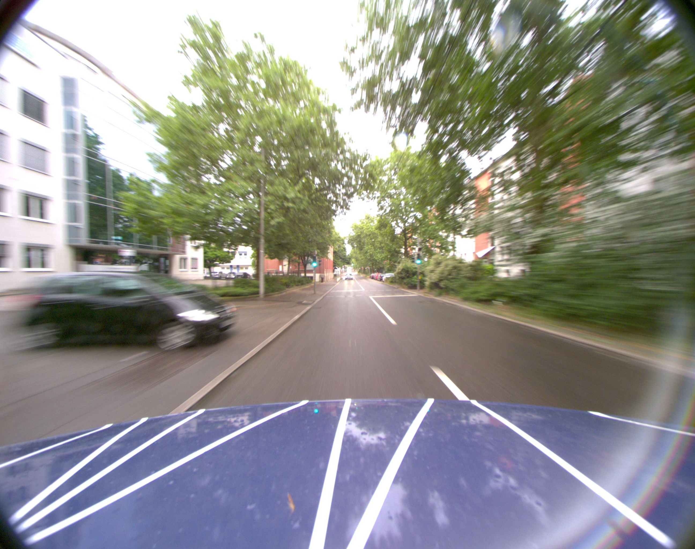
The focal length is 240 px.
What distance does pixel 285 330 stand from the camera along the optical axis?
7509mm

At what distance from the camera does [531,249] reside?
7315 mm

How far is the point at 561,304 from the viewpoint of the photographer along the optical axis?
563 centimetres

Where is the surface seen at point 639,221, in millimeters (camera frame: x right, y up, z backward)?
(5614, 1079, -4718)

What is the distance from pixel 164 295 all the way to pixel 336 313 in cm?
608

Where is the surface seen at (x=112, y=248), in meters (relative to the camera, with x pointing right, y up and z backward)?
(-18.58, 2.28, -19.16)

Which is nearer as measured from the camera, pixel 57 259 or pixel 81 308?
pixel 81 308

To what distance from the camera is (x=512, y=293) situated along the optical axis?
7742 millimetres

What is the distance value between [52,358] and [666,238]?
11.5 meters

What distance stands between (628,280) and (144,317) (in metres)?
10.1

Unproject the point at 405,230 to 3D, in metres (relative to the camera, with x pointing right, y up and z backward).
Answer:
(6.47, 5.28, -27.92)

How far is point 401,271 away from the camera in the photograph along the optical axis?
23.9 meters

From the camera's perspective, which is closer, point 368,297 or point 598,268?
point 598,268

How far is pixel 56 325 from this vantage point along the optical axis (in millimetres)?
4592

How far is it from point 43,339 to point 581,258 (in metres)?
11.2

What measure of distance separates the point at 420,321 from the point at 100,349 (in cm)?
841

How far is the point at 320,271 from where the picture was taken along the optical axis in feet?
142

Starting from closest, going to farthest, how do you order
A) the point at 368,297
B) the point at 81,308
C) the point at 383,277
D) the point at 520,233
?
the point at 81,308 < the point at 520,233 < the point at 368,297 < the point at 383,277

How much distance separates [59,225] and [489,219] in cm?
2654

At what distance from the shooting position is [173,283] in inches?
245

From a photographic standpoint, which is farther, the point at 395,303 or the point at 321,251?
the point at 321,251

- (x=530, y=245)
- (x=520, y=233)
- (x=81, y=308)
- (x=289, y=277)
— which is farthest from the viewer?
(x=289, y=277)

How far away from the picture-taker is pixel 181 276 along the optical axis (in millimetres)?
29586
